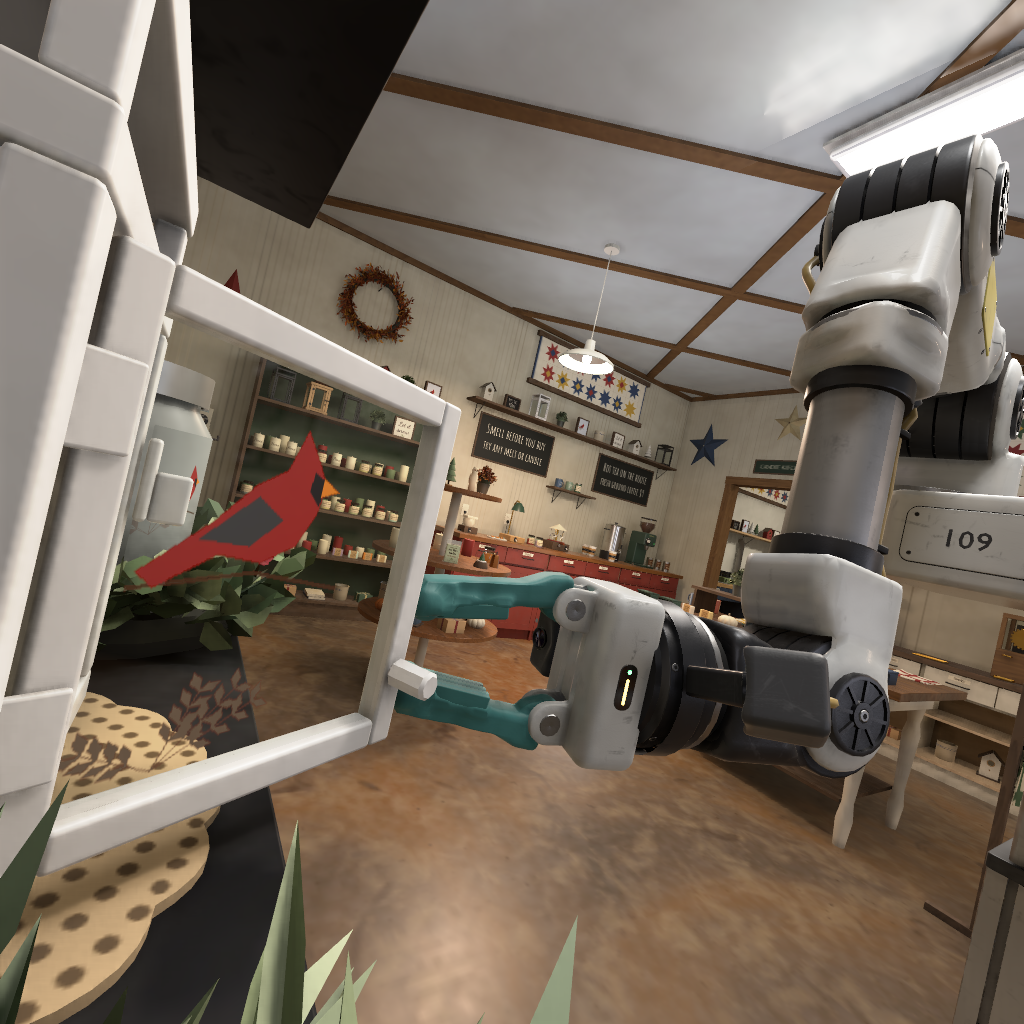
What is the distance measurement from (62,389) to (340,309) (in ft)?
15.09

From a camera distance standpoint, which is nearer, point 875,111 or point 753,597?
point 753,597

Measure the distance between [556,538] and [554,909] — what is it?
12.731 feet

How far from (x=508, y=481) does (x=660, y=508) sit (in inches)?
91.52

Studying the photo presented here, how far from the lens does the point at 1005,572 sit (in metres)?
0.39

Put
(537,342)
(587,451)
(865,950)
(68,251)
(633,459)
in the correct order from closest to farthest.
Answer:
(68,251), (865,950), (537,342), (587,451), (633,459)

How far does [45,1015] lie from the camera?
8.7 centimetres

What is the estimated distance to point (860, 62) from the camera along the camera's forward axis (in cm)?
194.2

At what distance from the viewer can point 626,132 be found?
98.42 inches

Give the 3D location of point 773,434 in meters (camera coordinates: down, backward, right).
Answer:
(-0.846, -5.493, 2.856)

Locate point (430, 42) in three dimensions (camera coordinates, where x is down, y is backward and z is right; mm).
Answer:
(-2124, -2276, -369)

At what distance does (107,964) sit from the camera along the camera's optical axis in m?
0.10

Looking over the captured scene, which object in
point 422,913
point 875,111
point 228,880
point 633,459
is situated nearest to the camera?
point 228,880

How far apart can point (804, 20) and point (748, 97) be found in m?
0.35

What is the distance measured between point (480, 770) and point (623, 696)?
91.60 inches

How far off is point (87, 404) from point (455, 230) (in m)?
4.24

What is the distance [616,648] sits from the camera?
203 millimetres

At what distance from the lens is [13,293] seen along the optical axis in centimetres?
7.1

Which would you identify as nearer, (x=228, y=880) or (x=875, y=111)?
(x=228, y=880)

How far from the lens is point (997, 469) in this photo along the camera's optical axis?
0.48 metres

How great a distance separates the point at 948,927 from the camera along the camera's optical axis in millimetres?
1893

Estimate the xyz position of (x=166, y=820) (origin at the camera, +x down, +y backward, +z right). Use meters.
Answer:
(0.071, -0.116, -0.079)

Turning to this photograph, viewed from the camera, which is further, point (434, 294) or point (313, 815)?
point (434, 294)
